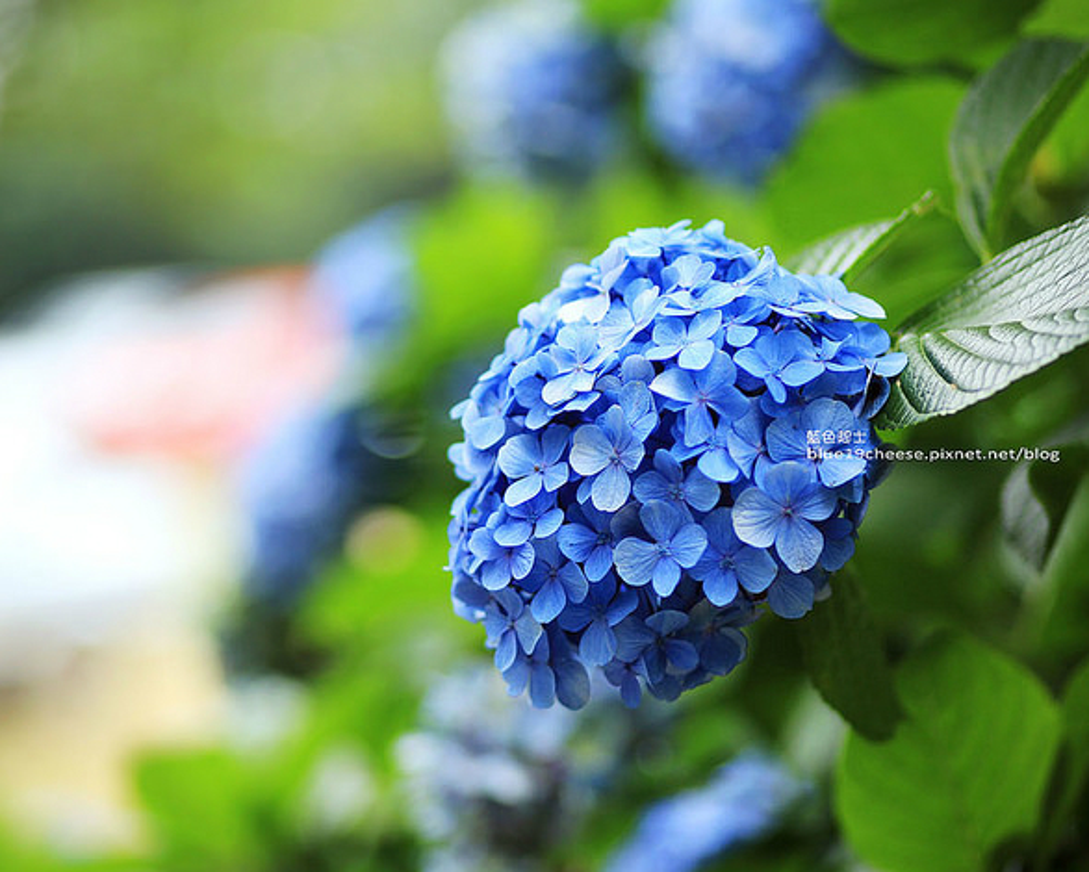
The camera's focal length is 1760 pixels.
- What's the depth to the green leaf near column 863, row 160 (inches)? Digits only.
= 28.8
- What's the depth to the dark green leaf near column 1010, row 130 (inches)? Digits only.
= 23.5
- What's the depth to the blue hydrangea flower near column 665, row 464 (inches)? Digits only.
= 19.7
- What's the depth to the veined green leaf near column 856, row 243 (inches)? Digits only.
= 22.5
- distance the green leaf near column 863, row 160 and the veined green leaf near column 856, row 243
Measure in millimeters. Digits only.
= 169
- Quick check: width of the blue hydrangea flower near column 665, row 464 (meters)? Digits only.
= 0.143
